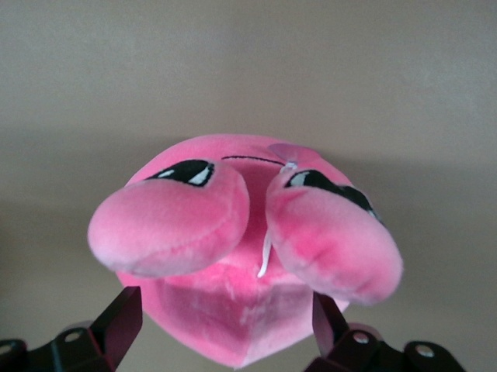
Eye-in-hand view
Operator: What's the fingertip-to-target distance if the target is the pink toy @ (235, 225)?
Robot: 7.2 centimeters
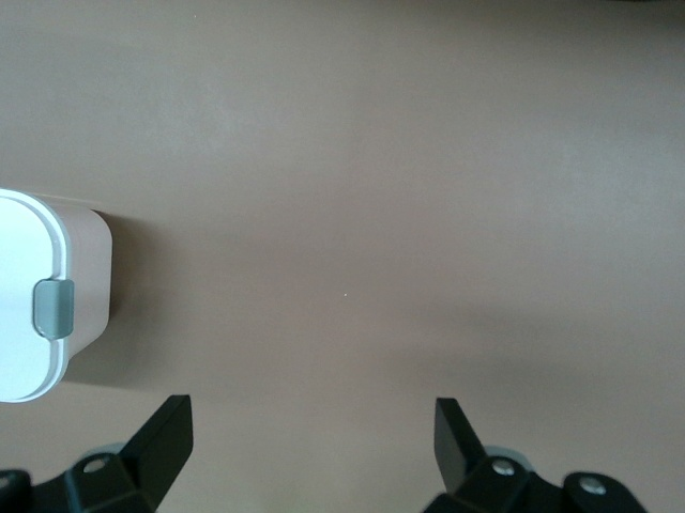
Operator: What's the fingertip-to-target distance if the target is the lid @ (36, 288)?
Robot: 42.6 centimeters
